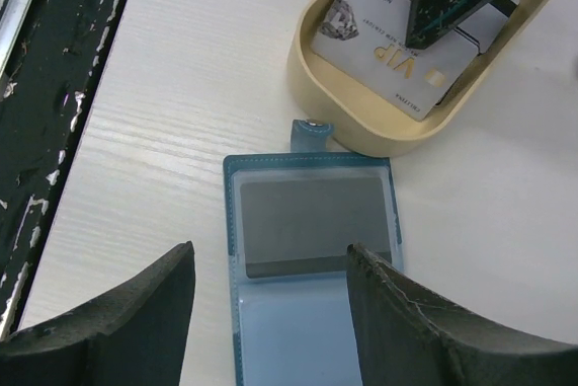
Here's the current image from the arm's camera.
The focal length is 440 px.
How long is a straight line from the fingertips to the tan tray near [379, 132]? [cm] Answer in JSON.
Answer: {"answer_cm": 12.4}
